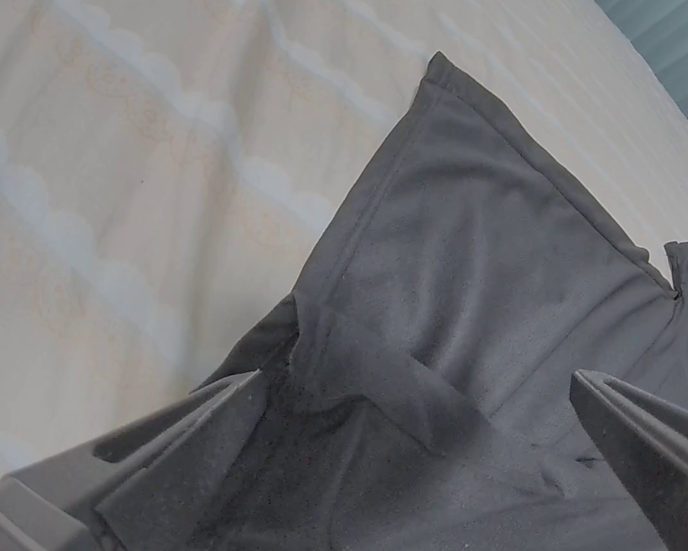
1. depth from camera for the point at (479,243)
16.9 cm
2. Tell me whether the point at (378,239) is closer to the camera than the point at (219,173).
no
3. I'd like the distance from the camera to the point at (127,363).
10.9 cm
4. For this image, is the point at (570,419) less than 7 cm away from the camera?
no
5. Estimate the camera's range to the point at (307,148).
15.5 cm
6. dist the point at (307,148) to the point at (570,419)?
20.8 cm
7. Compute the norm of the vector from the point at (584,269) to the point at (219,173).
23.7 cm
